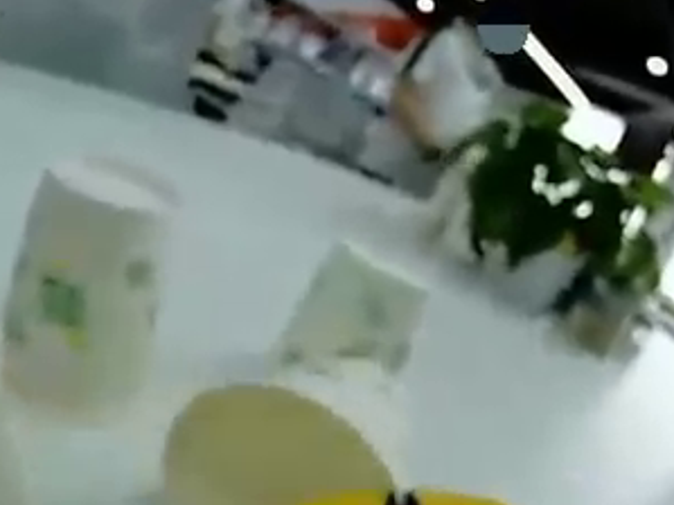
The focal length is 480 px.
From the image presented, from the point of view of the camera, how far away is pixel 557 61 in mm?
4786

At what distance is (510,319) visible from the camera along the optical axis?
0.591 metres

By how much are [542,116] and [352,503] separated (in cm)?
75.7

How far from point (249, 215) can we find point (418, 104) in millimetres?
1093

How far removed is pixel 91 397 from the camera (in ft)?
0.522

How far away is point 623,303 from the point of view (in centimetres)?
62.3

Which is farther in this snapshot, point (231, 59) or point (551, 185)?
point (231, 59)

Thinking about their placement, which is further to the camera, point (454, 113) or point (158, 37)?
point (454, 113)

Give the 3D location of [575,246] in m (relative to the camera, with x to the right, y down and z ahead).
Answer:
(0.346, -0.012, 0.639)

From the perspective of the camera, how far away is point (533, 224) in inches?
25.09

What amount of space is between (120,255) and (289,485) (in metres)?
0.088

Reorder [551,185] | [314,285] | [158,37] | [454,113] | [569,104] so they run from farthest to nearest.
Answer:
[569,104] → [454,113] → [158,37] → [551,185] → [314,285]

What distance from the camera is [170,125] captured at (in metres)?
0.753

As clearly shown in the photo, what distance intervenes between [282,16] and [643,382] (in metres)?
5.149

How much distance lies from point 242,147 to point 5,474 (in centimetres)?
81.5

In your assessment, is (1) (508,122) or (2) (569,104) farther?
(2) (569,104)

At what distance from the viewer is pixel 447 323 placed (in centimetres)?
45.6

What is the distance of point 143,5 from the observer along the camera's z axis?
81.9cm

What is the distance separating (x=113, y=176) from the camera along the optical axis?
162mm

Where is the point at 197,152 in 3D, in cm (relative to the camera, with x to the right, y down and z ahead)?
(-19.9, -14.3, 65.3)

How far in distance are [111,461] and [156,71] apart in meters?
0.909

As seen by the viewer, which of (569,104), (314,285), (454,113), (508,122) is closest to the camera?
(314,285)

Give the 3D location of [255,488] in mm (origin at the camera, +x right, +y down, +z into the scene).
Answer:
(-23, 61, 115)
